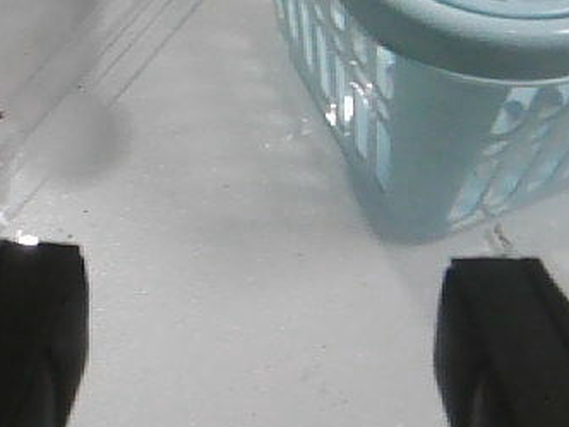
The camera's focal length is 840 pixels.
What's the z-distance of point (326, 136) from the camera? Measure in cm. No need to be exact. 43 centimeters.
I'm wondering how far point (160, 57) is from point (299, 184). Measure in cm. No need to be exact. 11 centimeters.
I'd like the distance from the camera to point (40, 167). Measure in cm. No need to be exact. 42 centimeters.
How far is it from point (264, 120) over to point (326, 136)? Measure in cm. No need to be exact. 3 centimeters.
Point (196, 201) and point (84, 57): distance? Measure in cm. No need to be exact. 11 centimeters.
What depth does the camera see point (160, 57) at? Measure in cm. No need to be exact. 46 centimeters.
